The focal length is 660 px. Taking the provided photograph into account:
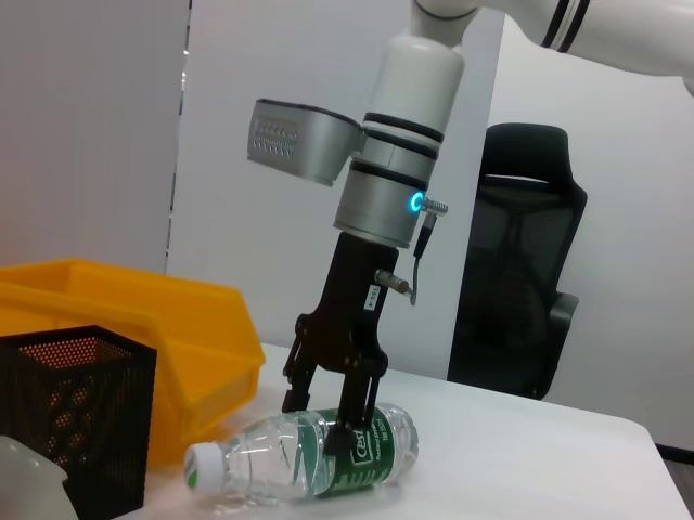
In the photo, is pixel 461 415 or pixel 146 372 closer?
pixel 146 372

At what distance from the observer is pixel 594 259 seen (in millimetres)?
2263

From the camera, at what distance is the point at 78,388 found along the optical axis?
38.9cm

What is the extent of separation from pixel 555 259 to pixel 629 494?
5.543 feet

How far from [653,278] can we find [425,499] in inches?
79.14

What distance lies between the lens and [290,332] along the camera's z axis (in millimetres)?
892

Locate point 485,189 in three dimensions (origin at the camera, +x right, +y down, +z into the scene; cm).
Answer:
(48.7, -24.7, 221.8)

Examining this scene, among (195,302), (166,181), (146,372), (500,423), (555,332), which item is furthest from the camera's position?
(555,332)

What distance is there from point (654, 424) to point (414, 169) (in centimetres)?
224.9

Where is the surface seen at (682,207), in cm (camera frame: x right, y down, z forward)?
(113.3, -18.3, 220.7)

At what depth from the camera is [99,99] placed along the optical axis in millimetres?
711

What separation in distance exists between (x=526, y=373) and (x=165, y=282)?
1605 mm

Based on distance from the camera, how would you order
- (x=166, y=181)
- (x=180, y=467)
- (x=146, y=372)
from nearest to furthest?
(x=146, y=372)
(x=180, y=467)
(x=166, y=181)

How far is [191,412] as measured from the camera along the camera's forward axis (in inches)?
18.92

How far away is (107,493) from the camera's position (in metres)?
0.420

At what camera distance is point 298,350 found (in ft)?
1.581

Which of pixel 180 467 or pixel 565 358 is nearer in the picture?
pixel 180 467

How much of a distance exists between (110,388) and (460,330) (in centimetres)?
189.9

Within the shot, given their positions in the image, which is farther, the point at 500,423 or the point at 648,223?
the point at 648,223

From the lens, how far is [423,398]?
73.7cm

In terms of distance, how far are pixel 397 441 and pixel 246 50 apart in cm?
55.6

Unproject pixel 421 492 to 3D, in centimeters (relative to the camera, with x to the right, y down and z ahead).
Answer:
(6.3, 17.8, 51.5)

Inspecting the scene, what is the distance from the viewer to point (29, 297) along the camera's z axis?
0.506 m
